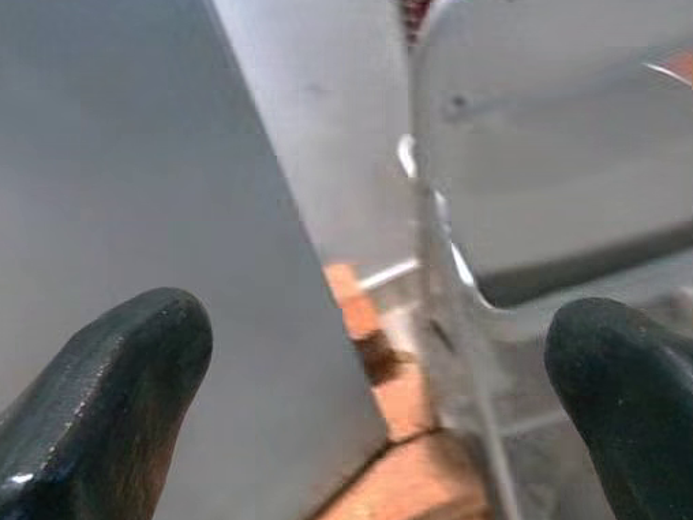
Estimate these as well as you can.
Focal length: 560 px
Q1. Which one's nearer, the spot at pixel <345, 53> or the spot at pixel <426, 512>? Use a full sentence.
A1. From the camera's viewpoint, the closer of the spot at pixel <345, 53> and the spot at pixel <426, 512> is the spot at pixel <426, 512>.

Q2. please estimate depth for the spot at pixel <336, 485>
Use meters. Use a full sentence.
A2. The spot at pixel <336, 485> is at a depth of 0.709 m.

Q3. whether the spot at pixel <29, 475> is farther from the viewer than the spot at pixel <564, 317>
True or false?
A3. False

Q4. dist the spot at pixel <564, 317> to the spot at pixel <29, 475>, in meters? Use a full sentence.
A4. A straight line from the spot at pixel <564, 317> to the spot at pixel <29, 475> would be 0.083 m long.

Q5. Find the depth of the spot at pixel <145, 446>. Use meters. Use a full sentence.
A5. The image puts the spot at pixel <145, 446> at a depth of 0.076 m.

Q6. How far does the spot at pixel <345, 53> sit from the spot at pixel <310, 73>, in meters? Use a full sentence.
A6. distance from the spot at pixel <310, 73> to the spot at pixel <345, 53> is roughly 0.061 m

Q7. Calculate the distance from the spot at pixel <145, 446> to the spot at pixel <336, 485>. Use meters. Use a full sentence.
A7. Taking depth into account, the spot at pixel <145, 446> and the spot at pixel <336, 485> are 0.687 m apart.

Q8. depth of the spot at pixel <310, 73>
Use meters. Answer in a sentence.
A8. The distance between the camera and the spot at pixel <310, 73> comes out to 0.874 m.

